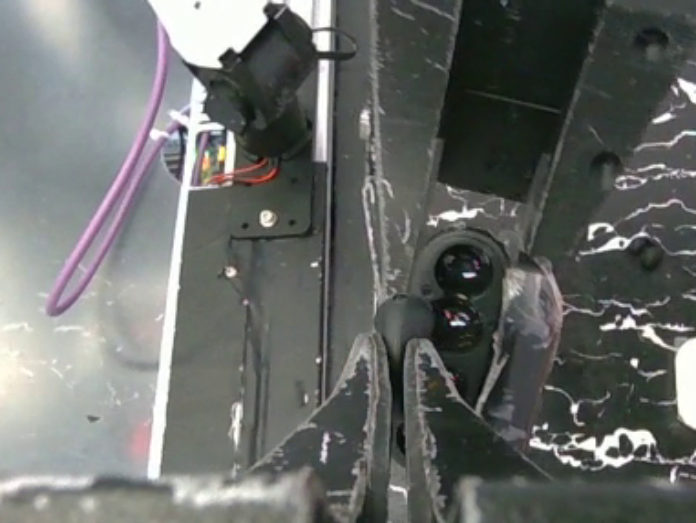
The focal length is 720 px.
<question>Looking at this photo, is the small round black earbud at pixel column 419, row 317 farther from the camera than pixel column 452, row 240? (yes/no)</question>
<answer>no</answer>
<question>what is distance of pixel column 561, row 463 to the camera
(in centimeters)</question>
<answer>50.5 cm</answer>
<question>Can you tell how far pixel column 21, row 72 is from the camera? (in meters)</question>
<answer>0.727 m</answer>
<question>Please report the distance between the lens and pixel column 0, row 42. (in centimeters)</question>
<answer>74.7 cm</answer>
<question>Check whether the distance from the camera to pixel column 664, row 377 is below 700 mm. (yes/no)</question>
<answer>yes</answer>
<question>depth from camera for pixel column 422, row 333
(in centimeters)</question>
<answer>14.6 cm</answer>
